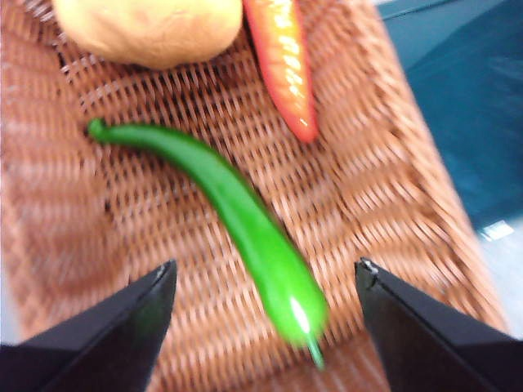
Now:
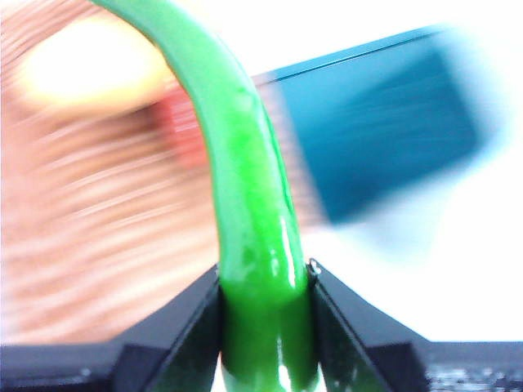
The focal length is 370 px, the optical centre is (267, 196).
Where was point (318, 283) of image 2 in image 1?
on the gripper
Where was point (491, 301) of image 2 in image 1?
out of view
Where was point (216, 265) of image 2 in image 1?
moved
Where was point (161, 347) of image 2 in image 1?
on the gripper
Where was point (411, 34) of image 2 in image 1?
out of view
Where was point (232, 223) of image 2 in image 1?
moved
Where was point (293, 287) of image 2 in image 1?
moved
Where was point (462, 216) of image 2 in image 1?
out of view
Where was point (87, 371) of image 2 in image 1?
on the gripper
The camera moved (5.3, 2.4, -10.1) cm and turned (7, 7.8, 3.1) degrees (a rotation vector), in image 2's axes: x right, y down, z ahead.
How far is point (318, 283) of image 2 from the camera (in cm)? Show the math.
Same point in image 1: it moves with the camera, so can't triangulate
Estimated depth ≈ 11.2 cm
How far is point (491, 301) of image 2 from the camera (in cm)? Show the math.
Same point in image 1: out of view, so can't triangulate
Estimated depth ≈ 37.4 cm
